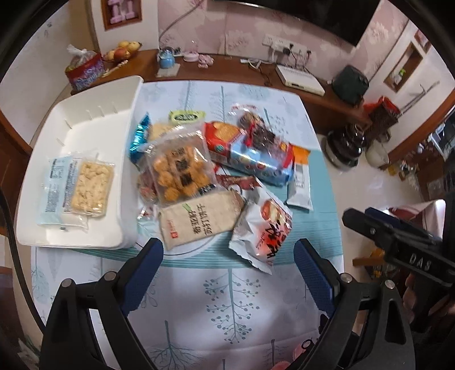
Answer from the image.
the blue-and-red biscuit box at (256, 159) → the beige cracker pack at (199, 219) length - 12.3cm
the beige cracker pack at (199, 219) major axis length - 13.1cm
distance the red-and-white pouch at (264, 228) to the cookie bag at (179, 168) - 14.1cm
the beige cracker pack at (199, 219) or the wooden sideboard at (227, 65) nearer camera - the beige cracker pack
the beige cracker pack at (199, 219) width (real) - 5.9cm
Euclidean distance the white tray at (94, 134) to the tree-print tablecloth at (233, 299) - 42.5cm
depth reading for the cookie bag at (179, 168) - 23.9cm
